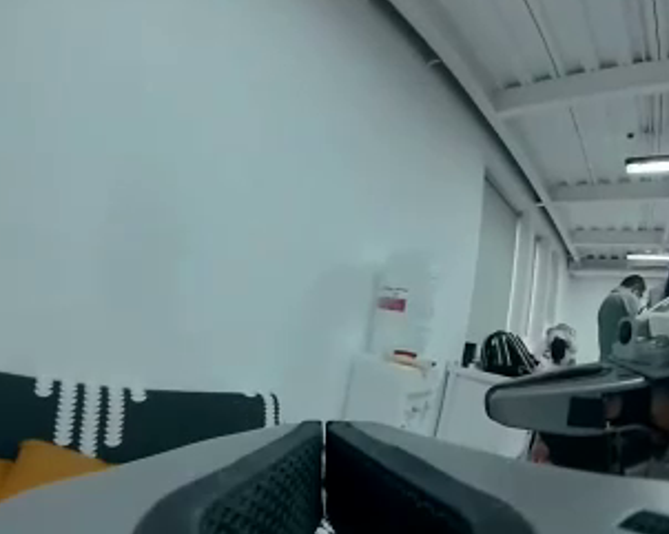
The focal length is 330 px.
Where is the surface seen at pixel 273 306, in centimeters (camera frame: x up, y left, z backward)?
(-15.2, 23.0, -124.5)

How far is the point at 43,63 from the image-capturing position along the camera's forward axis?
0.665 meters

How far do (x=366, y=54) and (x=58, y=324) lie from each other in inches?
71.37

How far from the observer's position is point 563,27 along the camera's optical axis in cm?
159.9

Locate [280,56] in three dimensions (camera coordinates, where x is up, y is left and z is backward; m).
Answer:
(0.872, 0.220, -1.228)

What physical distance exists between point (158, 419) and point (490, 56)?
2.813 meters

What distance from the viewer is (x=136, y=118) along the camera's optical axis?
0.877 m

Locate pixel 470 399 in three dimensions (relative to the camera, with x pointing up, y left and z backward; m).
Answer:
(-0.897, -0.918, -2.099)

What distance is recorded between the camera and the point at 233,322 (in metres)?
1.132

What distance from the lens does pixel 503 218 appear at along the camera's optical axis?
134.63 inches

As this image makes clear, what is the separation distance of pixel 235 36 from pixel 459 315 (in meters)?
2.156

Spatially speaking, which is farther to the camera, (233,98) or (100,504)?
(233,98)

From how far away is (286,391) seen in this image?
129.0 centimetres

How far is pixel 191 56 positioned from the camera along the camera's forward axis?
3.205 ft

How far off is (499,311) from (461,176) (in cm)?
172.6

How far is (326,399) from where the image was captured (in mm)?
1437

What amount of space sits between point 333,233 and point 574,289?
18.249ft

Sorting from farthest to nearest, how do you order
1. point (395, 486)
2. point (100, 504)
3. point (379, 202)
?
point (379, 202) > point (395, 486) > point (100, 504)

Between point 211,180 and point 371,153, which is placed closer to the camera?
point 211,180

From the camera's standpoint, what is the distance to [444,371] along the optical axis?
2.229 meters

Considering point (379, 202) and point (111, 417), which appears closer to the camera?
point (111, 417)

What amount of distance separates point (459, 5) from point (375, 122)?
1.034 meters

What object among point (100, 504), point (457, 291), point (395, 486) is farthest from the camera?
point (457, 291)
